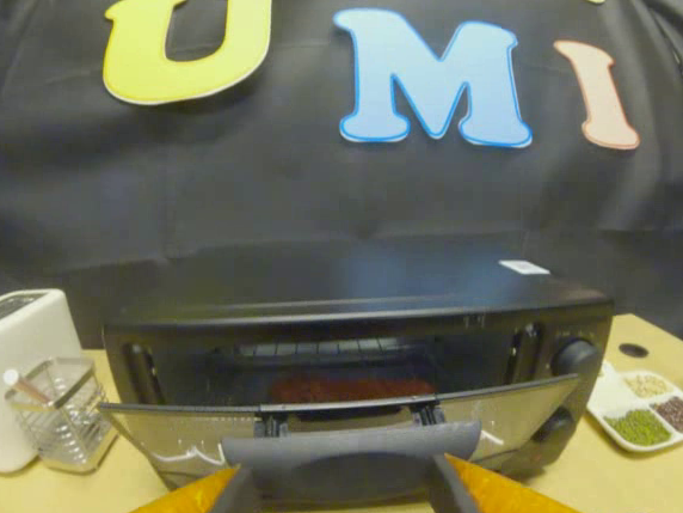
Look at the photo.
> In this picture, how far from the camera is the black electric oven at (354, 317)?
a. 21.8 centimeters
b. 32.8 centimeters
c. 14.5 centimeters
a. 21.8 centimeters
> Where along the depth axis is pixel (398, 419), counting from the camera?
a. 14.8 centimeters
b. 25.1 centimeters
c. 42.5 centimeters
a. 14.8 centimeters
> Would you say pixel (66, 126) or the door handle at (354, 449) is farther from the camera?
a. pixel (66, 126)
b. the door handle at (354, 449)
a. pixel (66, 126)
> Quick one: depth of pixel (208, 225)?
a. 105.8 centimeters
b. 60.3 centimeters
b. 60.3 centimeters
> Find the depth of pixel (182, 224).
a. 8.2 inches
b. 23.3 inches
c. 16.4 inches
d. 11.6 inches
b. 23.3 inches
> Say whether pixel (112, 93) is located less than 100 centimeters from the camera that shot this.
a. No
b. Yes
b. Yes
